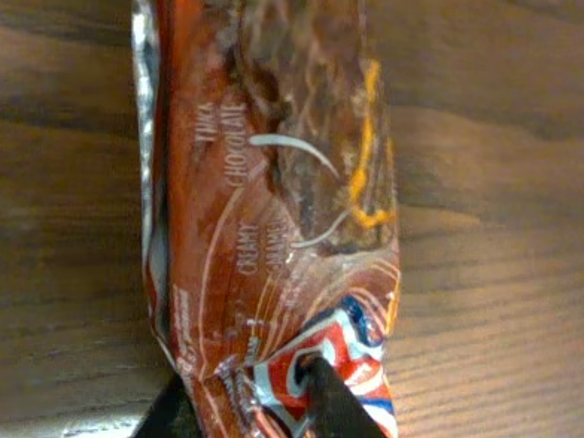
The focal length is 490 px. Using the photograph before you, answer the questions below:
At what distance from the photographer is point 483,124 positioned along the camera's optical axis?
0.113m

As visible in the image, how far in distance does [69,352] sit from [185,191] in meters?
0.040

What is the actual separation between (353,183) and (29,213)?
56mm

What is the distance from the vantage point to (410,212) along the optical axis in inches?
4.33

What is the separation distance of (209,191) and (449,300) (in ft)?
0.237

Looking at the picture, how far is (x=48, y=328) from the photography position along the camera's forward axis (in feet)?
0.273

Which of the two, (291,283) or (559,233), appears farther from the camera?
(559,233)

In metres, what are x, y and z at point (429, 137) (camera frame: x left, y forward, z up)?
(-0.029, 0.108, 0.017)

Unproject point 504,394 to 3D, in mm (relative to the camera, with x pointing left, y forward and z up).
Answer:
(-57, 135, -47)

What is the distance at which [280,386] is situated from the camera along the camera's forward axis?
0.080 meters

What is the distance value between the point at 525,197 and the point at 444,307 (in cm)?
3.3

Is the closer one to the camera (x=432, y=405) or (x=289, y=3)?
(x=289, y=3)

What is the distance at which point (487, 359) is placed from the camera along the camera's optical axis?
0.129m

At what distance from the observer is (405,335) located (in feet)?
0.383

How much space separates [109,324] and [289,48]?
0.058m

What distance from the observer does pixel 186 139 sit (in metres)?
0.073

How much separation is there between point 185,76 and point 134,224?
0.029 metres

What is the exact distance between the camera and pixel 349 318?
0.088m

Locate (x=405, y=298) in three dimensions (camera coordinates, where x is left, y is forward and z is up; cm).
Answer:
(-2.6, 11.4, -1.8)

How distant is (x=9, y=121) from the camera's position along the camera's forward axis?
0.244 feet

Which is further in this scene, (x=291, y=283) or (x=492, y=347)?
(x=492, y=347)
